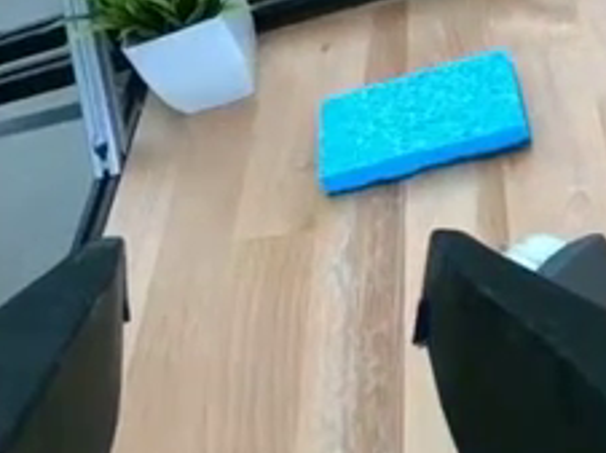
Input: length the blue sponge please
Use millimetres. Return JSON.
Output: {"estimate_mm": 102}
Input: Estimate depth: the blue sponge. Use millimetres. Return JSON.
Output: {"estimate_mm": 436}
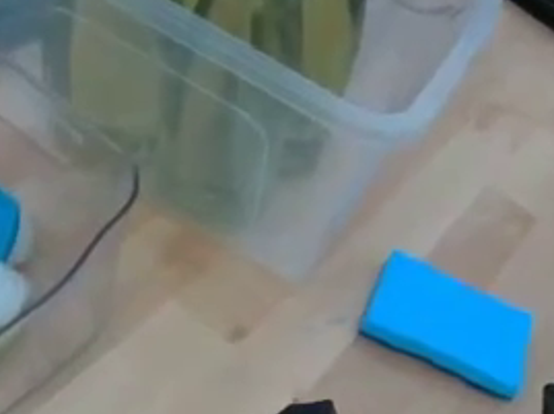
Input: Estimate depth: the blue sponge at column 433, row 318. Use millimetres. Return JSON.
Output: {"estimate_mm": 409}
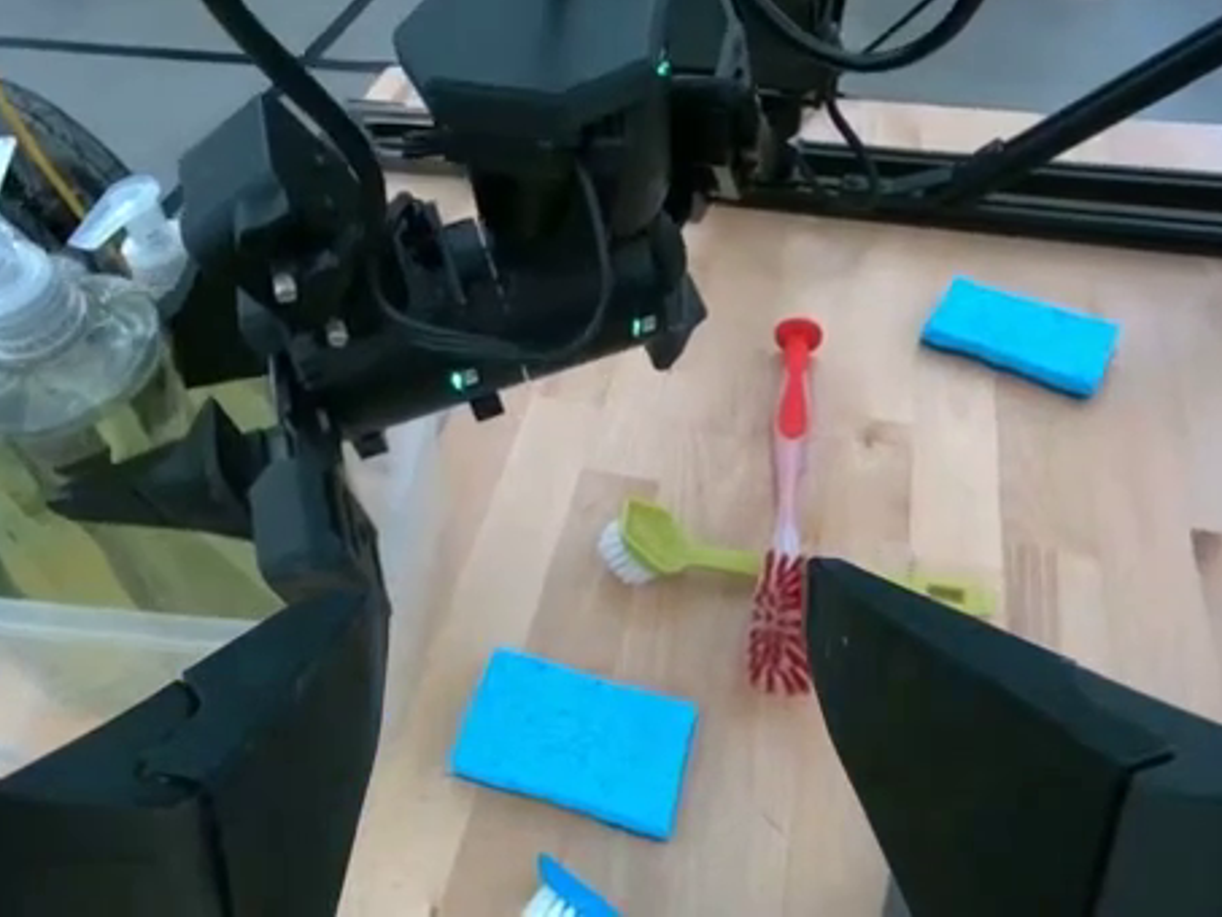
Input: Estimate depth: the blue sponge at column 573, row 740. Use millimetres. Return JSON.
Output: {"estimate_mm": 406}
